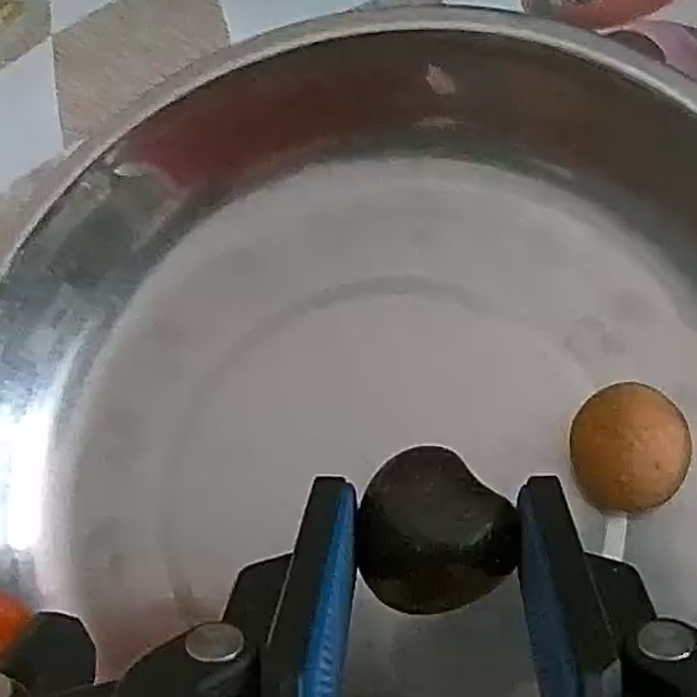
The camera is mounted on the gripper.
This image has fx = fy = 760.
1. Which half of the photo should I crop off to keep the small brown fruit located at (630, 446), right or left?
left
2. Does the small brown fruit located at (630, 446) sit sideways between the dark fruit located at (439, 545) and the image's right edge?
yes
